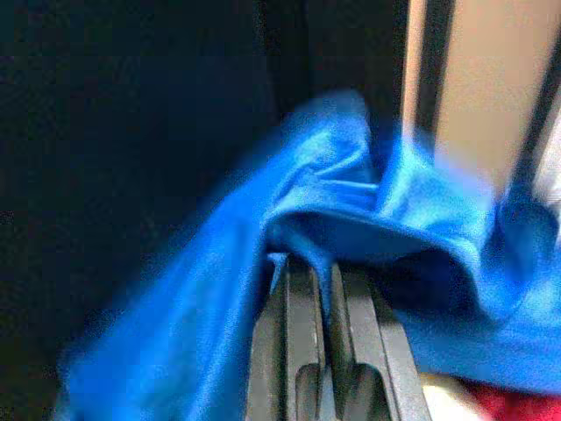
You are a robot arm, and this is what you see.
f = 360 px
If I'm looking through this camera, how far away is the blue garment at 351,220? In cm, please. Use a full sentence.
Relative to the camera, the blue garment at 351,220 sits at a depth of 8.4 centimeters.
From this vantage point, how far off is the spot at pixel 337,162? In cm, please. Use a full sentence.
The distance between the lens and the spot at pixel 337,162 is 11.0 centimeters.
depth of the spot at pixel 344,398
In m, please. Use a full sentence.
Seen from the camera, the spot at pixel 344,398 lies at a depth of 0.067 meters.
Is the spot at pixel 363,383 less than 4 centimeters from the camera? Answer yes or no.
no
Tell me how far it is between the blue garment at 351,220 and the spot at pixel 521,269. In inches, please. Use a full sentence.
As the crow flies, the blue garment at 351,220 to the spot at pixel 521,269 is 2.3 inches.
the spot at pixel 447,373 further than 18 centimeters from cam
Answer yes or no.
no
